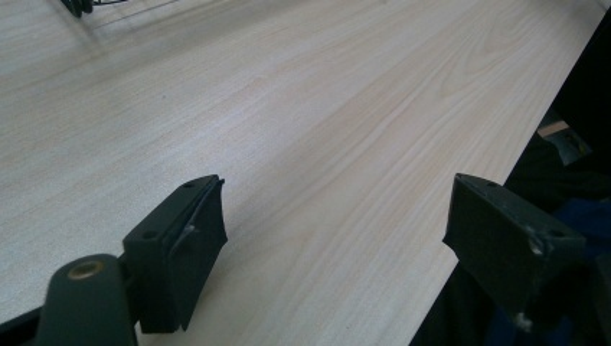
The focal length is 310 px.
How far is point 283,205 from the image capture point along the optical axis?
14.7 centimetres

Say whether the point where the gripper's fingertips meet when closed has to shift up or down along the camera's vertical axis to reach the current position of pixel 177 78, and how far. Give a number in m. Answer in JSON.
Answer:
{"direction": "up", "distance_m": 0.053}

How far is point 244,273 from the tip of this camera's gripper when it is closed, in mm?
52

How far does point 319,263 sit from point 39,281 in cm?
10.4

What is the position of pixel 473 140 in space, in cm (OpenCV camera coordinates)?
(11.4, -2.2, 21.3)

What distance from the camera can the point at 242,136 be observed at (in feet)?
0.495

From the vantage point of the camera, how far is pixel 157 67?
14.7 cm

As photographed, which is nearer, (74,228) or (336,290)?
(74,228)

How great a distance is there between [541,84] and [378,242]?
0.757ft

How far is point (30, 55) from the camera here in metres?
0.128

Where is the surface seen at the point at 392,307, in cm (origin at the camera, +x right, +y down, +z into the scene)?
(4.2, 6.4, 14.9)

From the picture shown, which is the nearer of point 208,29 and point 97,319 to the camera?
point 97,319

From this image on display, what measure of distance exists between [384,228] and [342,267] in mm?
32

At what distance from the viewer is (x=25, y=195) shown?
112 mm

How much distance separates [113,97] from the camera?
5.29 inches

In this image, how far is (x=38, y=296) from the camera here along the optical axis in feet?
0.341

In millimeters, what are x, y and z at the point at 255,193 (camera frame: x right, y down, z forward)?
(-23, 9, 144)

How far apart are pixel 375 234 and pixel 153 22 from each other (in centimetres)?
15.3

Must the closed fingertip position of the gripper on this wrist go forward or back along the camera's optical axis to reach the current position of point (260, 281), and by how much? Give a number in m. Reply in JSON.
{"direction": "forward", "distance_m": 0.018}

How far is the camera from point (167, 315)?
2.59 inches

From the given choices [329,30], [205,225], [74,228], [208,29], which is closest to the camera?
[205,225]

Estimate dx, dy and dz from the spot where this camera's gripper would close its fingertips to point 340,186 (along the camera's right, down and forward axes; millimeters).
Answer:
(9, -1, 48)

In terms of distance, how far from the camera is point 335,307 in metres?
0.140

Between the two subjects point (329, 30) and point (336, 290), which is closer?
point (336, 290)

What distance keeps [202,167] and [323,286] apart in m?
0.076

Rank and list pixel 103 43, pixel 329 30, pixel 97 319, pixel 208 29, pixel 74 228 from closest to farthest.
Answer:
pixel 97 319
pixel 74 228
pixel 103 43
pixel 208 29
pixel 329 30

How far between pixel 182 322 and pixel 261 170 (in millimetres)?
87
